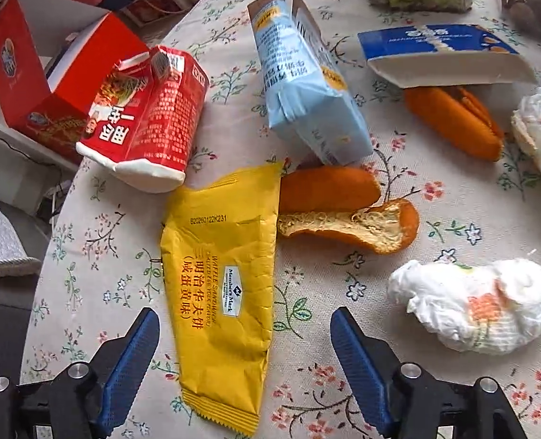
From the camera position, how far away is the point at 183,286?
14.7 cm

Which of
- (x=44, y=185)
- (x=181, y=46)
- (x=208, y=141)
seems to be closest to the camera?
(x=208, y=141)

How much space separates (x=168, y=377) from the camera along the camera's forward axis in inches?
5.78

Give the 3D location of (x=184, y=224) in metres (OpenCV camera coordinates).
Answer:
(-0.047, 0.003, 0.155)

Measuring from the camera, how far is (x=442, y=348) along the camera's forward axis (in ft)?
0.345

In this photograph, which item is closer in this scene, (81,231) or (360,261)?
(360,261)

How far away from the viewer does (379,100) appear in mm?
156

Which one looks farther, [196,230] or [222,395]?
[196,230]

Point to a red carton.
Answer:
(147, 120)

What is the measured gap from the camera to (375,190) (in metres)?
0.128

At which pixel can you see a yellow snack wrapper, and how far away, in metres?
[227,281], 0.135 metres

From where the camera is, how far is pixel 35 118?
47.1 cm

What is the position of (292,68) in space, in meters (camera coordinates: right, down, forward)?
(0.011, -0.066, 0.116)

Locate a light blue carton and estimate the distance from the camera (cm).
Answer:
[308,82], 11.0 cm

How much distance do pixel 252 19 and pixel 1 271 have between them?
0.387m

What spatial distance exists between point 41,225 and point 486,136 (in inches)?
38.04

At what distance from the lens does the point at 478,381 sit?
0.213ft

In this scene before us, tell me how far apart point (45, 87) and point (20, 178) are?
660 mm

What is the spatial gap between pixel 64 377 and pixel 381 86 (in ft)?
0.674

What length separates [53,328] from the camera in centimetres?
20.2
